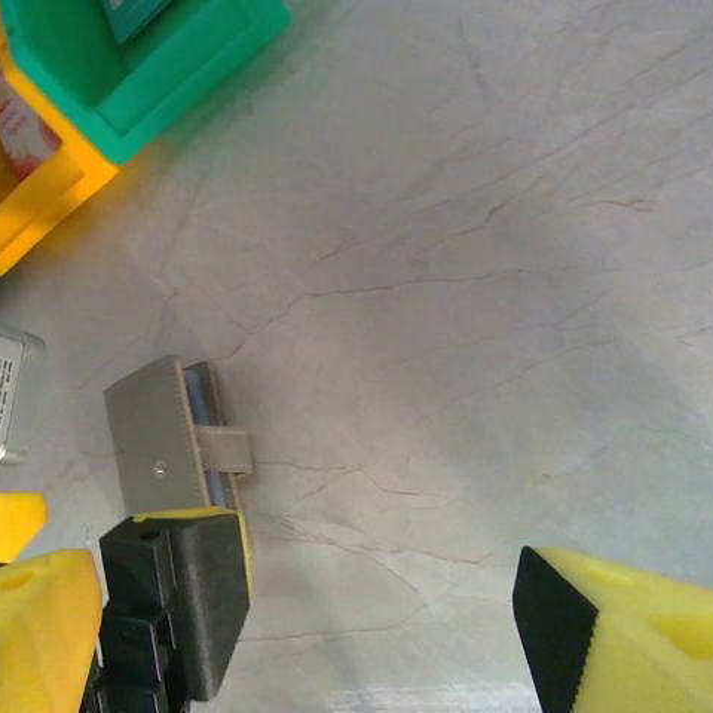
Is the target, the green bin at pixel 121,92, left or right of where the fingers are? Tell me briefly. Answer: Measured against the claw, the green bin at pixel 121,92 lies left.
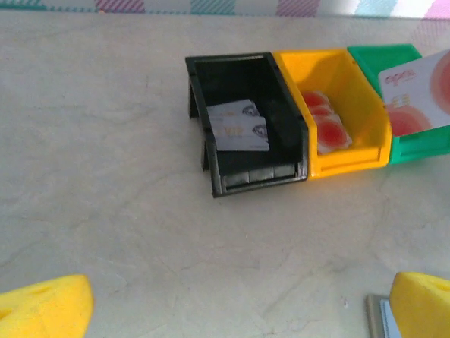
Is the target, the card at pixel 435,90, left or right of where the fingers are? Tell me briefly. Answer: Measured against the claw, the card at pixel 435,90 lies right.
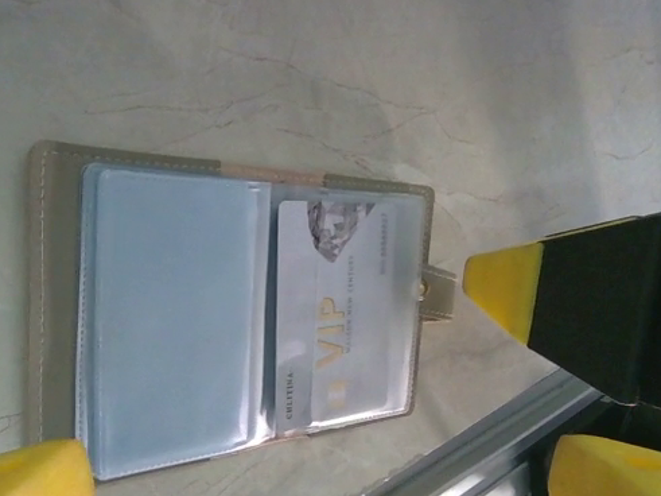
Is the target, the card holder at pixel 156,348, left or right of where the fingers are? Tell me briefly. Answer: Measured against the claw, the card holder at pixel 156,348 lies left.
